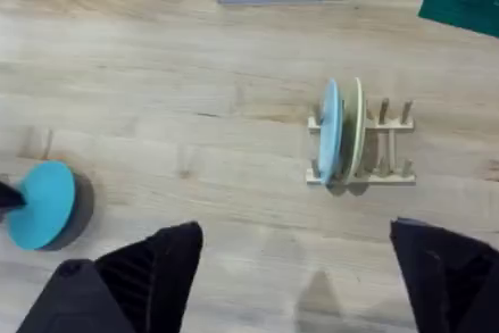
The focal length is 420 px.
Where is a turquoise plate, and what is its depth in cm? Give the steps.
Position in the image: (42, 205)
Edge pixels: (24, 248), (60, 163)
Size in the image = √((60 − 24)² + (248 − 163)²) = 92 px
Actual size ≈ 11.5 cm
Distance = focal length × actual size / size in the image = 420 × 11.5 / 92 = 52.5 cm
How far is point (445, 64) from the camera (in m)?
0.527
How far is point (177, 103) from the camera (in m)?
0.555
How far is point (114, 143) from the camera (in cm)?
55.1
